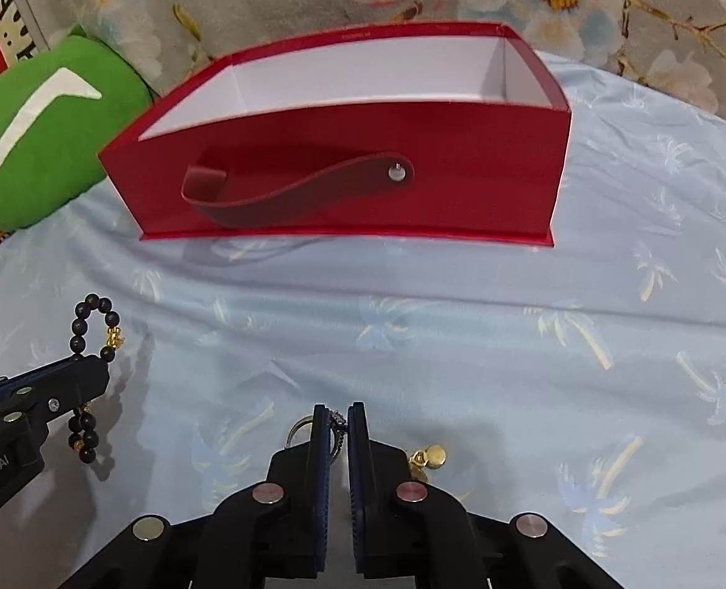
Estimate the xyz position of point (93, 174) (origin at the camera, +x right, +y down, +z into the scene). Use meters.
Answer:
(-0.379, -0.181, 0.435)

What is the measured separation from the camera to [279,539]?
6.5 cm

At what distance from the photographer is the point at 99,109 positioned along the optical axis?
416 millimetres

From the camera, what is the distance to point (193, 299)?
0.734ft

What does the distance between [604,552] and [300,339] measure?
17.0cm

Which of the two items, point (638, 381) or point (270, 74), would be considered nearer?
point (638, 381)

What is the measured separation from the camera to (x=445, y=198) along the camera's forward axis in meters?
0.220

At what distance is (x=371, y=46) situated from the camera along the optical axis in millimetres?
359

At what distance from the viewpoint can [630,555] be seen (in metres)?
0.095

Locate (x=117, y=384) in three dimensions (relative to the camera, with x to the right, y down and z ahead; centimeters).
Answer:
(-13.8, 4.9, 18.2)

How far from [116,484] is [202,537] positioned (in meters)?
0.126

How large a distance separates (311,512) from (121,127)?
0.585 meters

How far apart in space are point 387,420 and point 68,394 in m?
0.133

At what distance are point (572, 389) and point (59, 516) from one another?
10.15 inches

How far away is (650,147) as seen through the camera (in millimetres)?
295

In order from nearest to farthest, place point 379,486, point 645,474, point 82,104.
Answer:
point 379,486, point 645,474, point 82,104

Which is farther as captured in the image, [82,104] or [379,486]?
[82,104]

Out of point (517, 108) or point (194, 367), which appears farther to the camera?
point (194, 367)

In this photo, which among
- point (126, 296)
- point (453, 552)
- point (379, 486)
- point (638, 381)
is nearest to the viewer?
point (453, 552)

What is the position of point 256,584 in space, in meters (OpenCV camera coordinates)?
(-0.018, 0.051, 0.052)

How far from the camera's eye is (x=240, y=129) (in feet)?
0.672

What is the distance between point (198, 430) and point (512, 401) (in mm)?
141

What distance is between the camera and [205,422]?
0.531 ft
